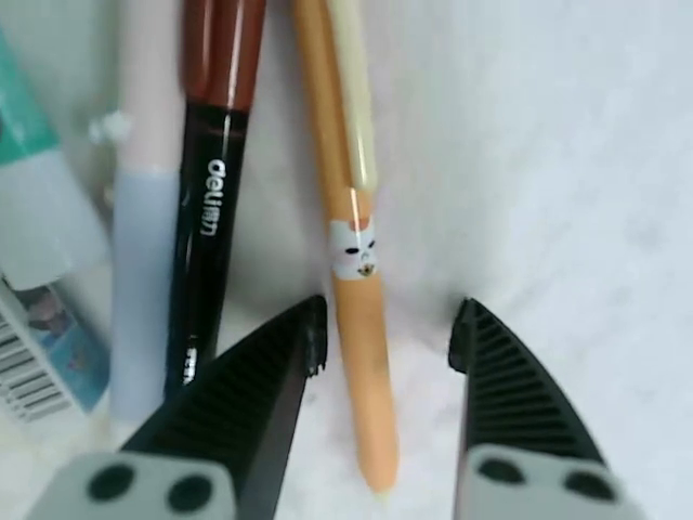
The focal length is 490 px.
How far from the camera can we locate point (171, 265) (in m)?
0.123

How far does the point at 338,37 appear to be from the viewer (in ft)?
0.354

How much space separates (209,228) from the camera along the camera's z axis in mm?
119

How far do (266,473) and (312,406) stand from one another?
0.195ft

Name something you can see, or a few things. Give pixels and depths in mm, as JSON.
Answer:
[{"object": "black-and-brown pen", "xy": [211, 195], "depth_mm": 116}, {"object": "orange pen", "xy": [352, 272], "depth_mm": 127}, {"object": "pale blue pen", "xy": [142, 239], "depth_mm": 118}]

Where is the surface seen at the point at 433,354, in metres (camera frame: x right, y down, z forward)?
(0.023, 0.029, 0.148)

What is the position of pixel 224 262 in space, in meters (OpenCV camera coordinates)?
(-0.034, 0.001, 0.125)

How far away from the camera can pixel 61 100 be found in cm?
11.6

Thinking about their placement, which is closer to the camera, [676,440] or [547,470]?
[547,470]

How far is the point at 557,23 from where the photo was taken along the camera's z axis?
0.382ft

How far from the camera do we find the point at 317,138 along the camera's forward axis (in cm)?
11.7

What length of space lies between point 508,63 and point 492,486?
0.309ft

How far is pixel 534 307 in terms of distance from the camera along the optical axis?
0.143 metres

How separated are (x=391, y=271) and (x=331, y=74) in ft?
0.181

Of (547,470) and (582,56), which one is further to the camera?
(582,56)

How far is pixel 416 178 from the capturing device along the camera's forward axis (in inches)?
5.08

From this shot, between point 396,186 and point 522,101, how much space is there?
0.123ft

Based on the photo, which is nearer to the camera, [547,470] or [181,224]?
[547,470]
